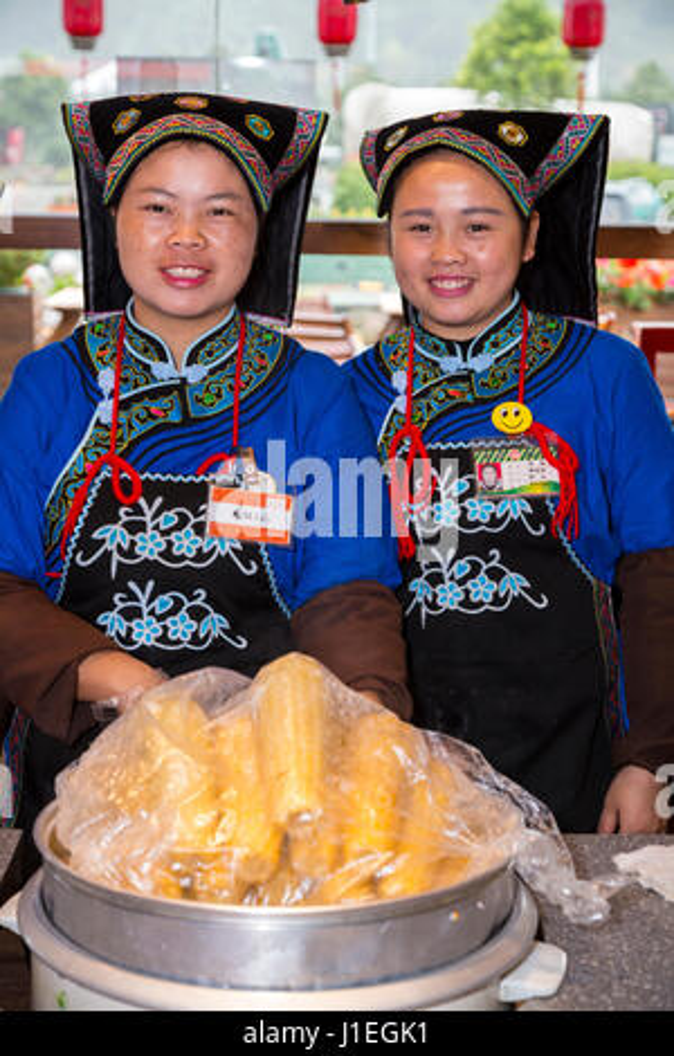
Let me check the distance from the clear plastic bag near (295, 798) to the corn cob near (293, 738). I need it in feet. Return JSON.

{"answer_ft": 0.2}

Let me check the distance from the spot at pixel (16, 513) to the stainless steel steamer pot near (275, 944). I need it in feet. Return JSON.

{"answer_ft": 3.2}

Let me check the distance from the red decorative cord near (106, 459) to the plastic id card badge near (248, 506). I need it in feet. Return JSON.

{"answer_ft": 0.6}

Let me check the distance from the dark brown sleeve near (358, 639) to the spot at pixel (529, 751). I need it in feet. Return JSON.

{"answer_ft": 1.3}

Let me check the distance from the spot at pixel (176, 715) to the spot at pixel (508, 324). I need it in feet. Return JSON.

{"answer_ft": 3.6}

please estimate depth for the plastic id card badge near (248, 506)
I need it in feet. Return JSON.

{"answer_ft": 7.9}

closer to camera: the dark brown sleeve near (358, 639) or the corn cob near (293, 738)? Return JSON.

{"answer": "corn cob"}

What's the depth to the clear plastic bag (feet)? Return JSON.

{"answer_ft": 5.2}

